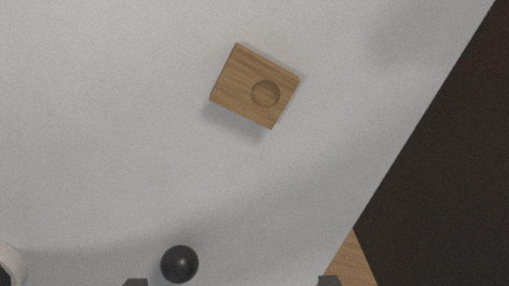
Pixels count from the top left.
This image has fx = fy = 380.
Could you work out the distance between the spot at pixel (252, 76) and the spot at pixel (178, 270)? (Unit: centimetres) 22.0
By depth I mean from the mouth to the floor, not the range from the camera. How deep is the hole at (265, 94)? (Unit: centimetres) 0.6
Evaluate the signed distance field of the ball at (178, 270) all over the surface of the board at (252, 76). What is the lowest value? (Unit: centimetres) 16.8
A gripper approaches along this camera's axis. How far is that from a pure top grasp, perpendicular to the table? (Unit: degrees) 26
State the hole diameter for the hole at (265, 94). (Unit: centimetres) 2.7
